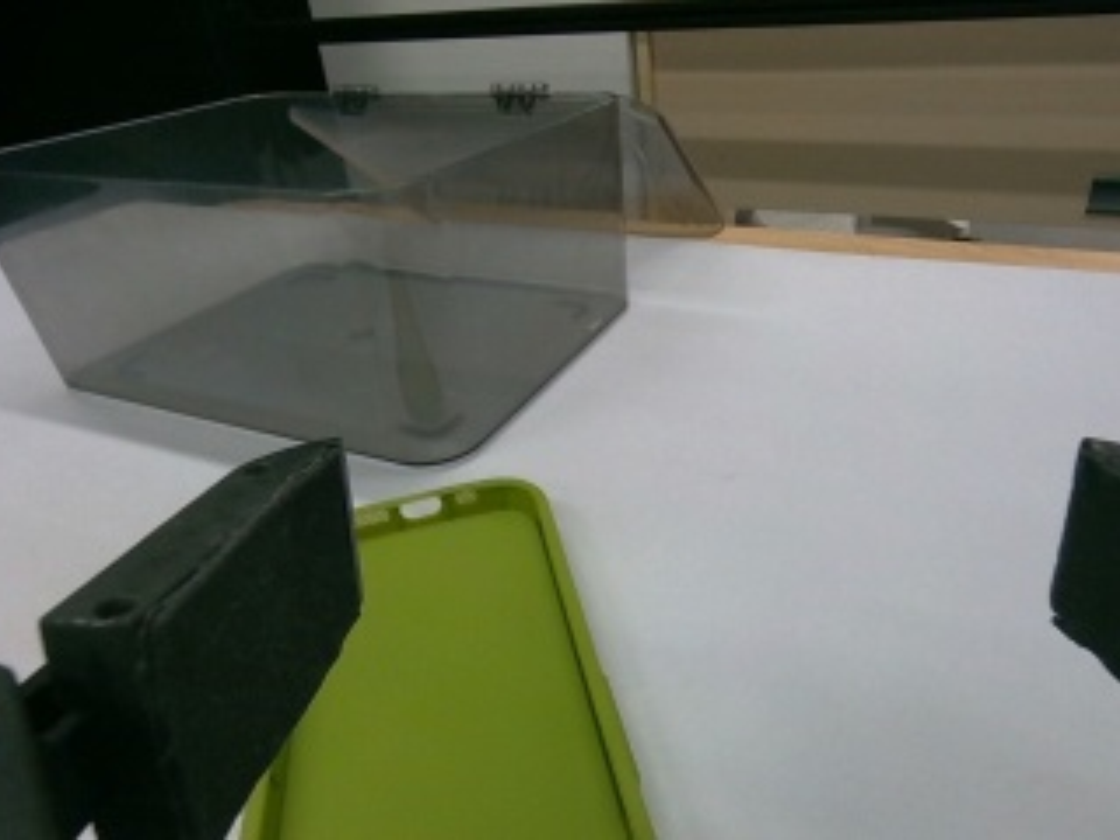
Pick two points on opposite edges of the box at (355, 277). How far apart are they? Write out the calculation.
True size ≈ 25.9 cm
Endpoints: (3, 272), (623, 281)
Apparent size = √((623 − 3)² + (281 − 272)²) = 620 px
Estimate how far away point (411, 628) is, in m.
0.203
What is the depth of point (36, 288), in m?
0.309
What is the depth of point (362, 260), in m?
0.228
